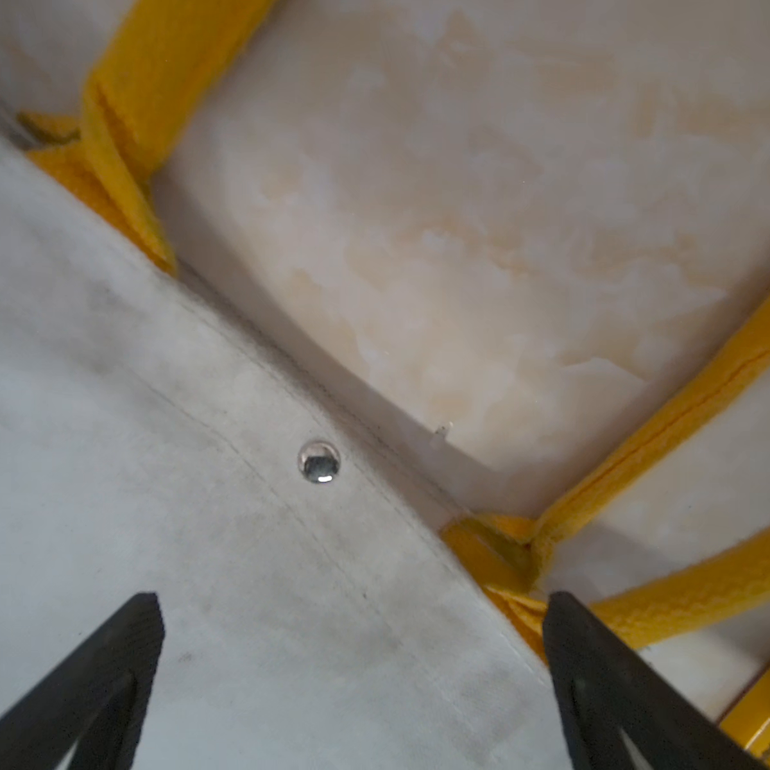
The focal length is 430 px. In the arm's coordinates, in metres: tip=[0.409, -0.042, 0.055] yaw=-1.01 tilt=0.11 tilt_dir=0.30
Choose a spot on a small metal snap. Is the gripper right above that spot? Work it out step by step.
Small metal snap: pixel (318, 461)
Going straight down, the gripper lands at: (351, 495)
Offset right in the image: about -0.009 m
Offset up in the image: about 0.016 m
Image right, in the arm's axes = (cos(yaw), sin(yaw)) = (cos(-1.01), sin(-1.01)) = (0.532, -0.847)
Image up, in the arm's axes = (-sin(yaw), cos(yaw)) = (0.847, 0.532)
Move = offset right * image right + offset up * image up = -0.009 * (0.532, -0.847) + 0.016 * (0.847, 0.532) = (0.009, 0.016) m
Goal = tip + move = (0.409, -0.042) + (0.009, 0.016) = (0.418, -0.026) m
Distance to move = sqrt(0.009^2 + 0.016^2) = 0.018 m
Lined up (within 0.02 m)? 0.018 < 0.02, so yes
